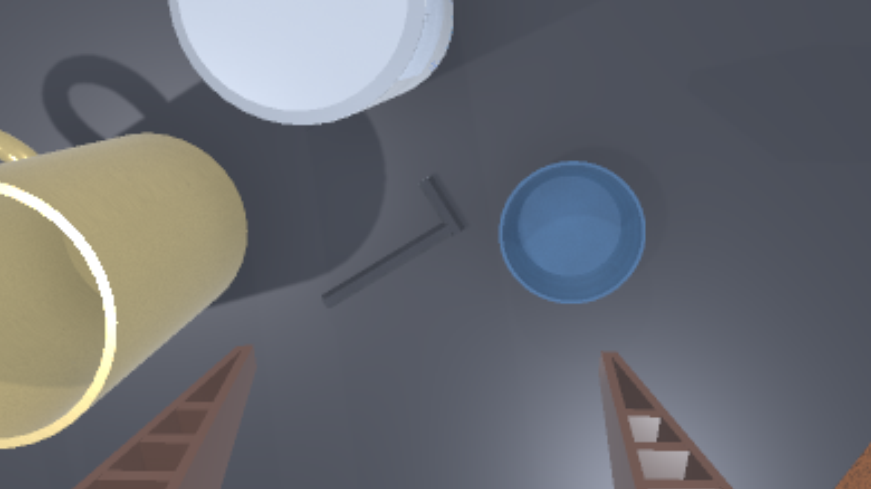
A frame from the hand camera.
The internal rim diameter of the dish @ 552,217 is 5.5 centimetres.
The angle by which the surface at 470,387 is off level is 0°.
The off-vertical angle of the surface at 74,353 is 0°.
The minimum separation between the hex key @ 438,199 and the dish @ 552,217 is 1.9 centimetres.
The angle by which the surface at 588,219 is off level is 0°.
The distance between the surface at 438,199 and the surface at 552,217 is 4.7 centimetres.
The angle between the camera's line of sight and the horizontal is 75°.
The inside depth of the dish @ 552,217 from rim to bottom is 1.3 centimetres.
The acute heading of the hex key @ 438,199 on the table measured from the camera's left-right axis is 32°.
